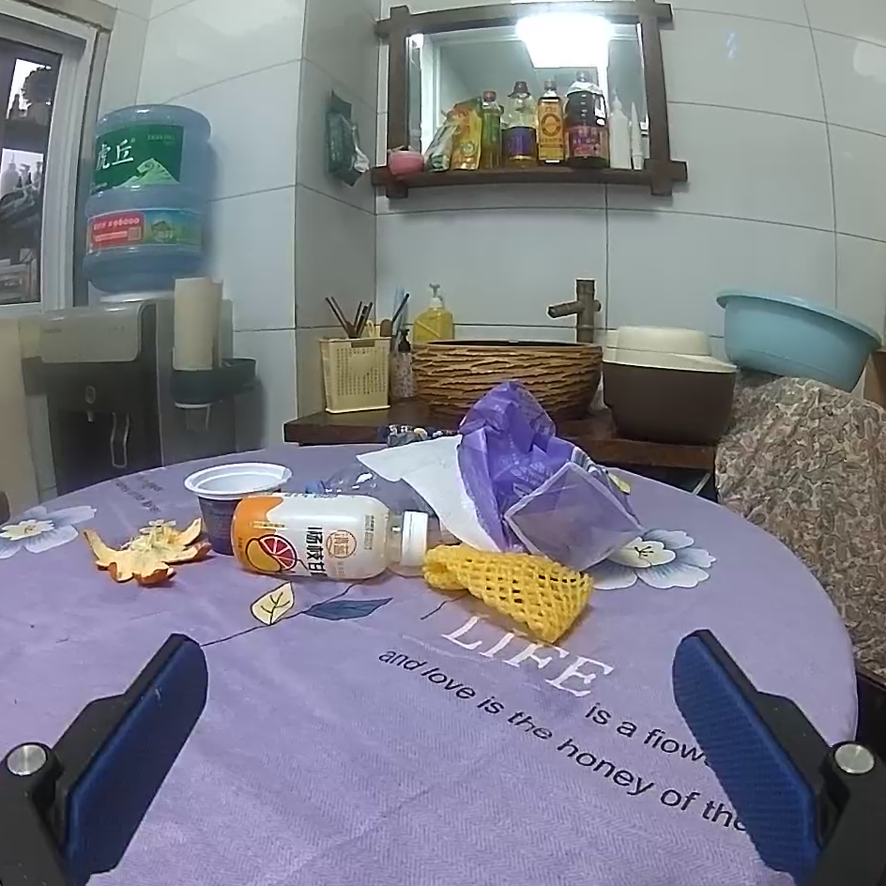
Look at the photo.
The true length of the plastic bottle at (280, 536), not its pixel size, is 14.0 cm.
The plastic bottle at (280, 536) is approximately 5.8 cm in width.
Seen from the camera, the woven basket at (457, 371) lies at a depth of 100.4 cm.
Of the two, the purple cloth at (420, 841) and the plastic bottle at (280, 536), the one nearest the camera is the purple cloth.
